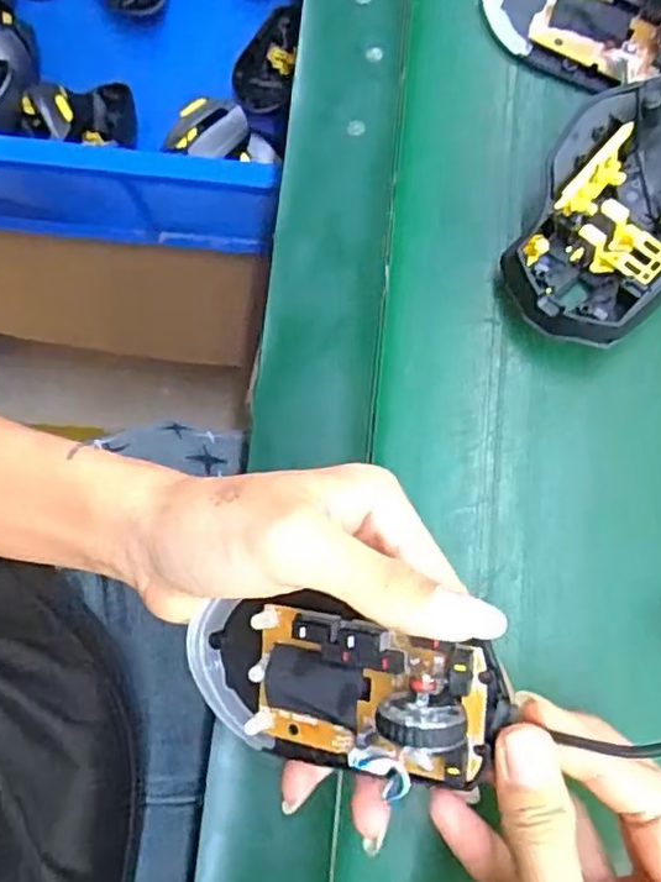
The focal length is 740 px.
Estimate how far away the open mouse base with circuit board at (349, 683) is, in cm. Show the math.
Edge pixels: (187, 627), (510, 721)
True size: about 11.0 cm
Size in the image = sqrt((510 - 187)^2 + (721 - 627)^2) = 336 px
Distance = focal length * true size / size in the image = 740 * 11.0 / 336 = 24.2 cm
